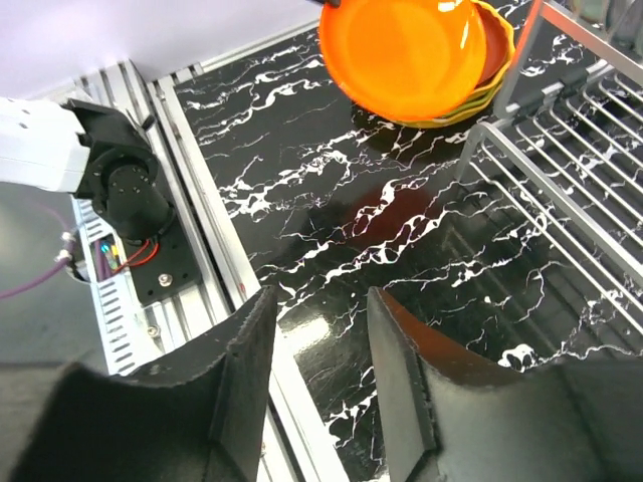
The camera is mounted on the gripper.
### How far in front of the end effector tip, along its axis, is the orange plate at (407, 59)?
26.8 centimeters

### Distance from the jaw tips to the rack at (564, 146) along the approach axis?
30.4 centimeters

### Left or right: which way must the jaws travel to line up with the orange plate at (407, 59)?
right

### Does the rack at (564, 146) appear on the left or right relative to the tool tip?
right

